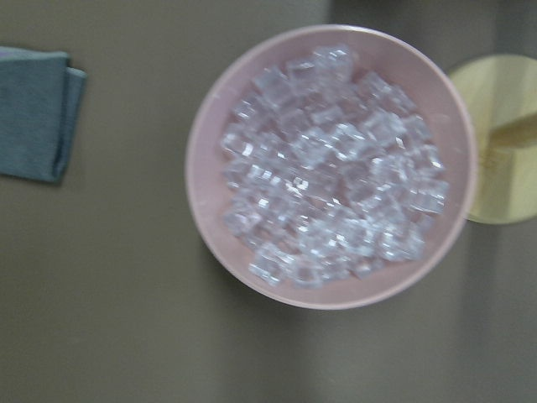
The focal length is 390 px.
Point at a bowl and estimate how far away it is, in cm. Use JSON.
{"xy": [383, 54], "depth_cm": 29.2}
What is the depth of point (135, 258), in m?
0.38
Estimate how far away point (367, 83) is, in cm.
30.2
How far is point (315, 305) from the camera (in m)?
0.28
